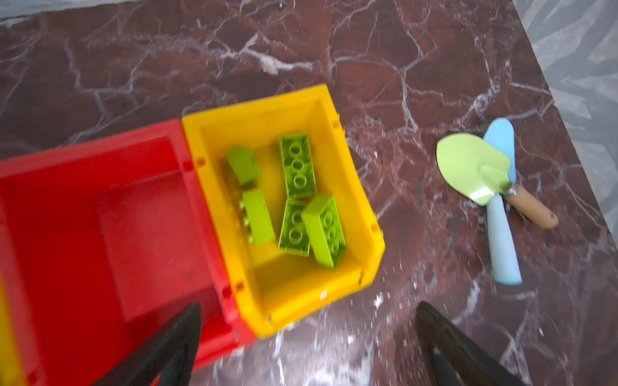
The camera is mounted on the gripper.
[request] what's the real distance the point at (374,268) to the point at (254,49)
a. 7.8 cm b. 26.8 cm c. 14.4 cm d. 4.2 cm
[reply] b
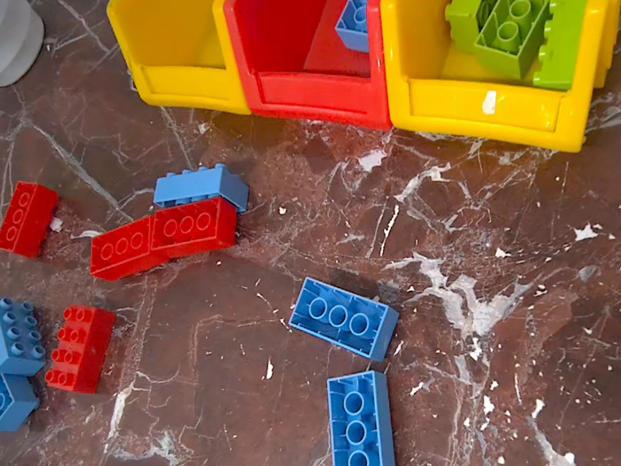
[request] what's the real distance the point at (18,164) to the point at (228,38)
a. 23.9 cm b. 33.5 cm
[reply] b
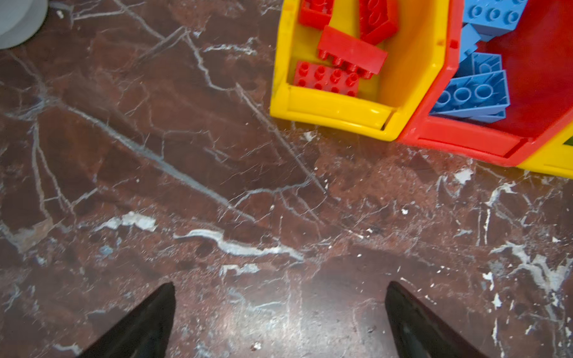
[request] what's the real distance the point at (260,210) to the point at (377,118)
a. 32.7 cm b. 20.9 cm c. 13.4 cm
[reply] c
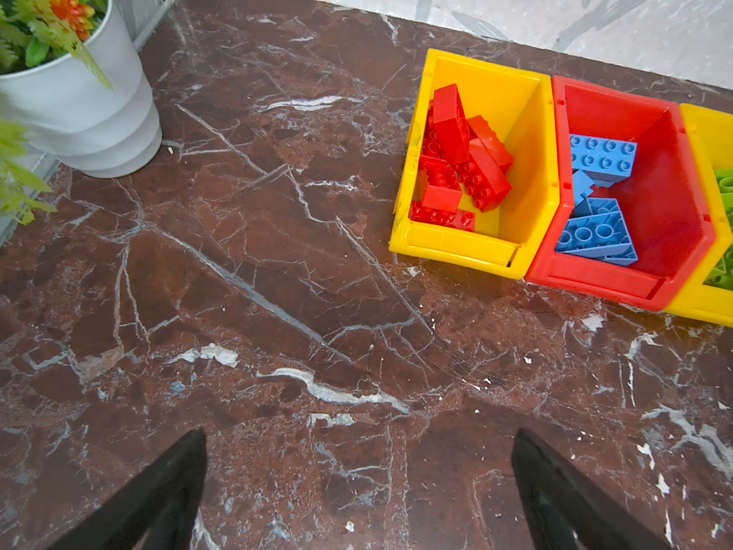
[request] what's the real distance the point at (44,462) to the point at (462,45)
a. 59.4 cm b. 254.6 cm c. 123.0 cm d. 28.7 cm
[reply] a
